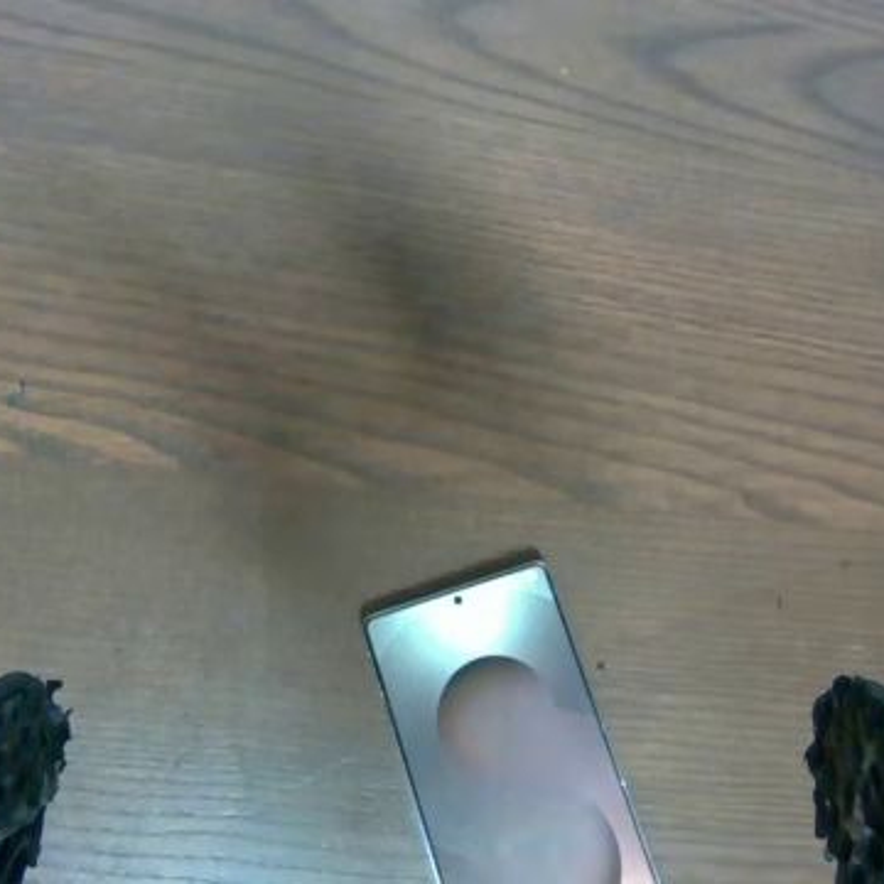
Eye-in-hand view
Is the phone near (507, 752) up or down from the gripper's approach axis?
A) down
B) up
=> A) down
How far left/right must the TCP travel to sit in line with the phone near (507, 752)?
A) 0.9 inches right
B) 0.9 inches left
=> A) 0.9 inches right
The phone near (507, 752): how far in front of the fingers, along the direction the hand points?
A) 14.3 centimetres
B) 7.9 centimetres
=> A) 14.3 centimetres
